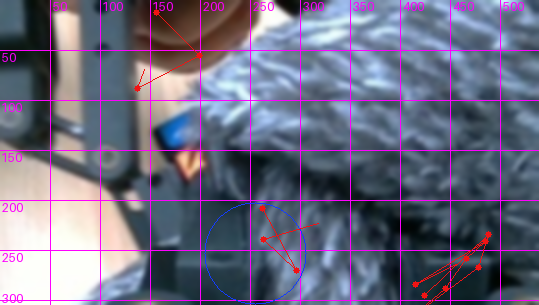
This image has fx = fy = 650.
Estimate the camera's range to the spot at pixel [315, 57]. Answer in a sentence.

In this image, the depth of the spot at pixel [315, 57] is roughly 3.0 inches.

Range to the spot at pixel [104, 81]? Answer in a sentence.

Looking through the camera, the spot at pixel [104, 81] is about 5.3 inches away.

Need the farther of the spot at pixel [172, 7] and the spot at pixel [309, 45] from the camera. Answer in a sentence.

Of the spot at pixel [172, 7] and the spot at pixel [309, 45], the one farther from the camera is the spot at pixel [172, 7].

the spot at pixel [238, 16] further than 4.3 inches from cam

Yes

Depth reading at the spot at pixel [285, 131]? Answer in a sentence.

From where the picture was taken, the spot at pixel [285, 131] is about 2.9 inches away.

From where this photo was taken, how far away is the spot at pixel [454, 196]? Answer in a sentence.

The spot at pixel [454, 196] lies at roughly 3.0 inches from the camera.

